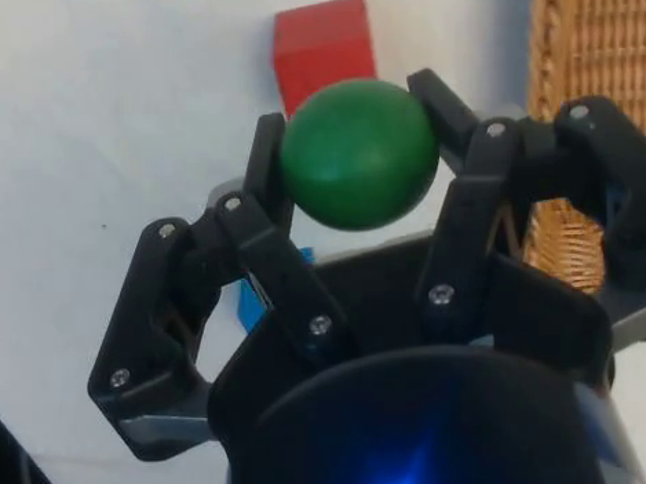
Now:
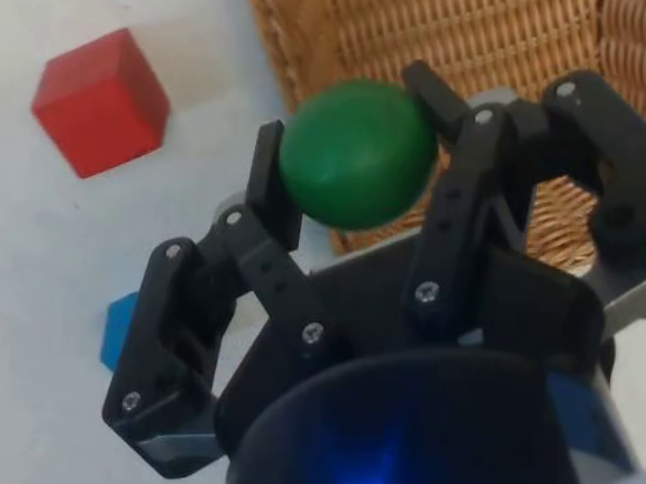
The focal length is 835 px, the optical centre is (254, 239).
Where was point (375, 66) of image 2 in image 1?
[594, 75]
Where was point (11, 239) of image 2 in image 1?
[173, 182]
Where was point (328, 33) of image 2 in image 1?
[567, 36]
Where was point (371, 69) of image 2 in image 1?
[590, 77]
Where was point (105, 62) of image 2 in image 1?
[351, 23]
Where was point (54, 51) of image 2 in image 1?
[288, 3]
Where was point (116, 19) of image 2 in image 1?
out of view
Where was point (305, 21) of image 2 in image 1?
[564, 19]
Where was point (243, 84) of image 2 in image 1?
[454, 71]
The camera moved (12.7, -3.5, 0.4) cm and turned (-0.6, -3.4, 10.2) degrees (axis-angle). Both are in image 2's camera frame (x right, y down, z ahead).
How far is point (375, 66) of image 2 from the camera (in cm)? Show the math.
Same point in image 1: (594, 75)
Lens distortion: small
With the camera's turn undone = (594, 75) rotated by (0.6, 3.4, -10.2) degrees = (617, -2)
Parallax in x = 617 - 375 = 242 px
Pixels from centre = 617 - 254 = 363 px
Depth = (focal length · move right - pixels from centre · move ahead) / parallax = (835 · 12.7 - 363 · 0.4) / 242 = (10604.5 - 145.2) / 242 = 10459.3 / 242 = 43.2 cm
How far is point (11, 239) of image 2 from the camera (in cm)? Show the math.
Same point in image 1: (173, 182)
Lens distortion: small
With the camera's turn undone = (173, 182) rotated by (0.6, 3.4, -10.2) degrees = (213, 184)
Parallax in x = 213 - 11 = 202 px
Pixels from centre = 213 - 254 = -41 px
Depth = (focal length · move right - pixels from centre · move ahead) / parallax = (835 · 12.7 - (-41) · 0.4) / 202 = (10604.5 - (-16.4)) / 202 = 10620.9 / 202 = 52.6 cm
